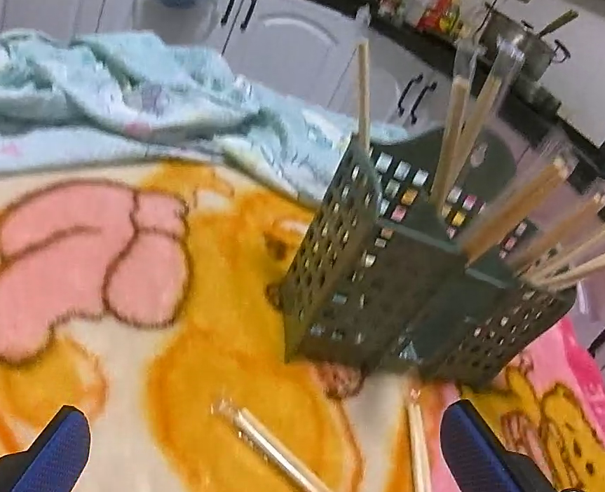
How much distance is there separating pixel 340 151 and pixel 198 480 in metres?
0.401

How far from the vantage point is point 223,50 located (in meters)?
1.270

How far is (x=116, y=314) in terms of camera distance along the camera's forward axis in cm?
22.8

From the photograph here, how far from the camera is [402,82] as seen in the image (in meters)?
1.121

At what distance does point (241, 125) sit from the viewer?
0.439m

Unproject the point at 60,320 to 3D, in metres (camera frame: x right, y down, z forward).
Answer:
(-0.132, 0.039, 0.208)

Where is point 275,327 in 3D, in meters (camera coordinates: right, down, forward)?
(-0.017, 0.052, 0.274)

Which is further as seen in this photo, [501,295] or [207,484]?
[501,295]

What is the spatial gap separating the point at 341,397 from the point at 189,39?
127.6 centimetres

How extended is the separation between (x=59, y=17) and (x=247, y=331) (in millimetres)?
1296

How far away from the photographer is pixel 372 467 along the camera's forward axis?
8.70 inches

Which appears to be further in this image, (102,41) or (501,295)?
(102,41)

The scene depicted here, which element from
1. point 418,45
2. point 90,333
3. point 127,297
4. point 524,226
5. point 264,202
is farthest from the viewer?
point 418,45

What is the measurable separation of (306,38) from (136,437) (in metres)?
1.365

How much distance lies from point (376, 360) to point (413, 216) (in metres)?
0.098

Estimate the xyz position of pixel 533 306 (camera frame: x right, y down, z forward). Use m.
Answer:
(0.156, 0.036, 0.258)

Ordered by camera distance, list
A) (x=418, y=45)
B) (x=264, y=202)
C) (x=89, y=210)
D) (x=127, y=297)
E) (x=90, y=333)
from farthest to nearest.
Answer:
(x=418, y=45)
(x=264, y=202)
(x=89, y=210)
(x=127, y=297)
(x=90, y=333)

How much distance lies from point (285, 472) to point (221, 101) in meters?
0.333

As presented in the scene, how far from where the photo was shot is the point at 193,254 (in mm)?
294

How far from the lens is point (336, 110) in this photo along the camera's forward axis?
1.439 metres

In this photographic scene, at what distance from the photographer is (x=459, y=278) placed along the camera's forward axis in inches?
9.23

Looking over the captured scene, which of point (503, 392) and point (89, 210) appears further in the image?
point (503, 392)

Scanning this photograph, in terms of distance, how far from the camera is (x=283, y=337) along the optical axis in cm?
27.1
